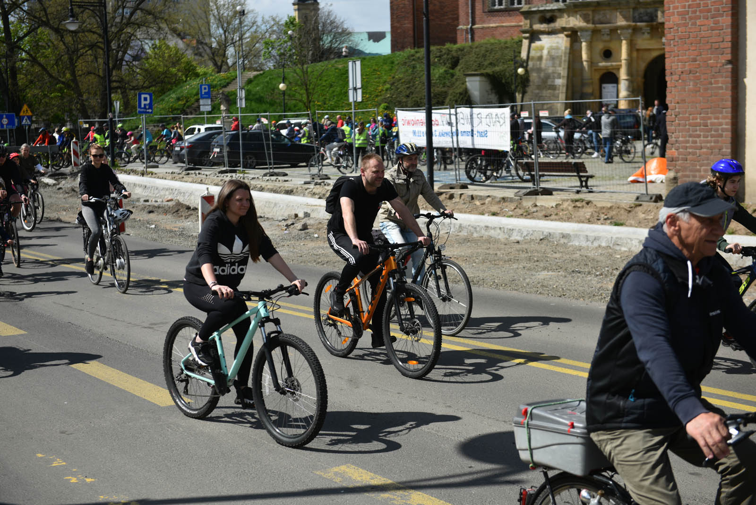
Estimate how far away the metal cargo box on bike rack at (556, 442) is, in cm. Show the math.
Edges: (519, 456), (605, 456)
Real size ≈ 31.4 cm
Size in the image = 605 − 519 = 86 px
Focal length ≈ 860 px
Distance from the camera = focal length × real size / size in the image = 860 × 31.4 / 86 = 314.0 cm
